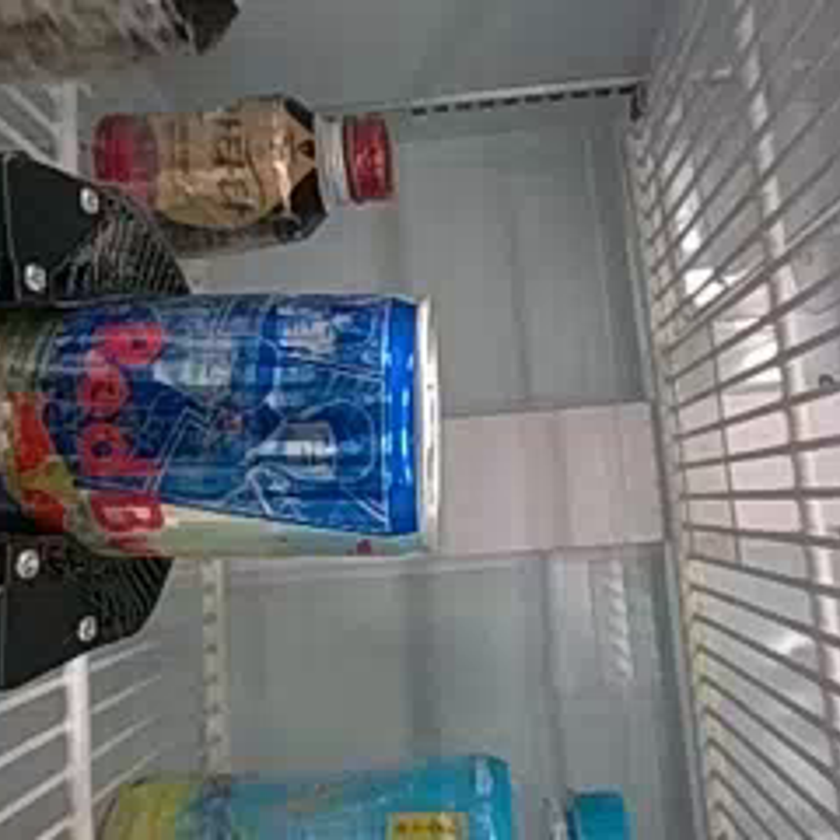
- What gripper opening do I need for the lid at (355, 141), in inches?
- 1.3 in
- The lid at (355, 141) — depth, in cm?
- 33.6 cm
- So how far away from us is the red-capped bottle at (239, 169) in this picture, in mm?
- 324 mm
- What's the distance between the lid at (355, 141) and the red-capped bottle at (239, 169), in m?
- 0.052 m
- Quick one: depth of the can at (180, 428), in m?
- 0.136 m
